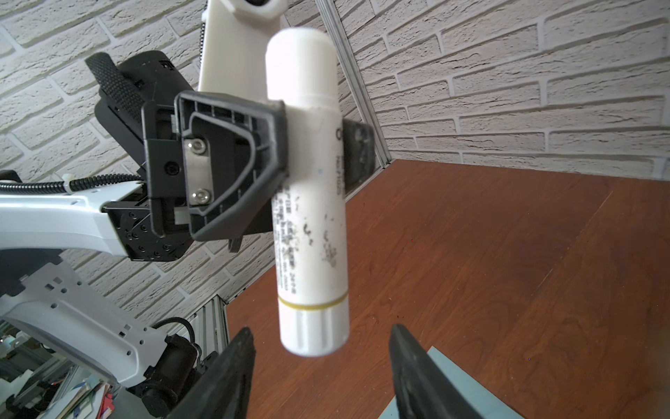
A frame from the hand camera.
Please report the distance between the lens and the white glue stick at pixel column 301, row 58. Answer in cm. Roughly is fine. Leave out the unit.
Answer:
6
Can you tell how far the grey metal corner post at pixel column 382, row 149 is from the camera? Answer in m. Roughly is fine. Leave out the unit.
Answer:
0.88
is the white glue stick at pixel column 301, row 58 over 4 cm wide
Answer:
no
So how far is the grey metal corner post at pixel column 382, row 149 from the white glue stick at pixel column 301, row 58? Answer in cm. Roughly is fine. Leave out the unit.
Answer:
86
